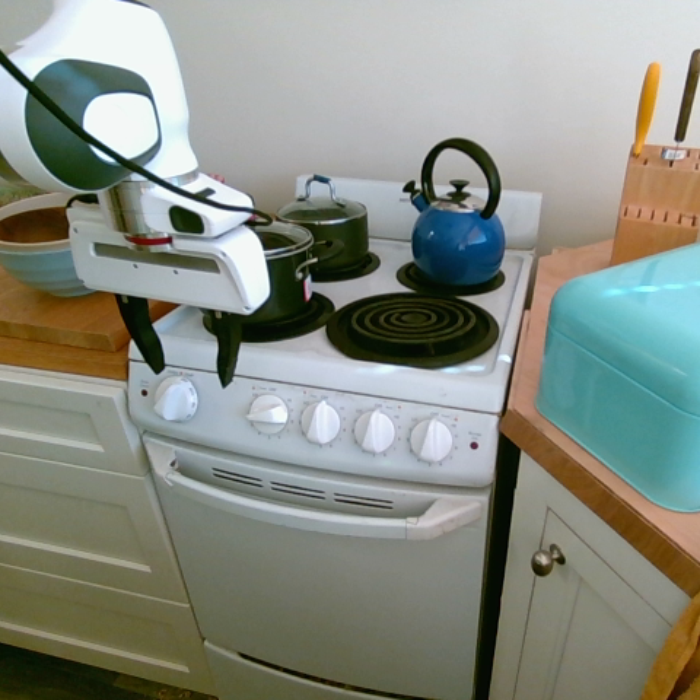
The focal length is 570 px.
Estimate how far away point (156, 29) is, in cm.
44.9
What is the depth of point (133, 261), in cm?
54.6
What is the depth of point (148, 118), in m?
0.427
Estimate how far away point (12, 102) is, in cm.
36.3
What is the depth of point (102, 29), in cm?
41.2
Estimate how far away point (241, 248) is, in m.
0.509
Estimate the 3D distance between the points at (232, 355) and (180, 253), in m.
0.118
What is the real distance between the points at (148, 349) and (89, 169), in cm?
25.2
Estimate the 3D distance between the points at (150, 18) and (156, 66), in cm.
3.5
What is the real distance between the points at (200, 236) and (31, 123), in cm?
15.3
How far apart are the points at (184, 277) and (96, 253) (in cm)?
9.8
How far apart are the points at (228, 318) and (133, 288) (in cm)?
9.8
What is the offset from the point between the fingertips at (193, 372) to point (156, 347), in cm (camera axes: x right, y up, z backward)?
-3.8, 2.7, 0.3
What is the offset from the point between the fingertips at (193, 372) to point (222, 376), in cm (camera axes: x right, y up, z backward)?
4.0, -0.4, 2.4
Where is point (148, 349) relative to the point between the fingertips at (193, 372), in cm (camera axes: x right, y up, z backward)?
-4.3, 2.5, 1.3
